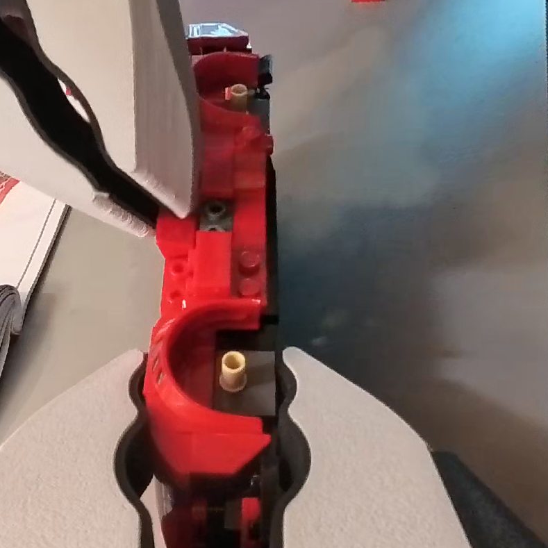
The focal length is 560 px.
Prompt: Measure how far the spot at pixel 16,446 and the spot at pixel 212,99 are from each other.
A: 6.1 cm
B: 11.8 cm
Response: B

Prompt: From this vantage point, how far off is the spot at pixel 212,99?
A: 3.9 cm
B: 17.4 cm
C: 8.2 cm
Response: B

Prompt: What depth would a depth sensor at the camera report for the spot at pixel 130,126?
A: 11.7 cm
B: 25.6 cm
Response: A

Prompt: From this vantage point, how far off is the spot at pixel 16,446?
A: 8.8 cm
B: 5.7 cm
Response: A

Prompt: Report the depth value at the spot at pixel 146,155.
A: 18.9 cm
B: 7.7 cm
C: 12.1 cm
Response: C

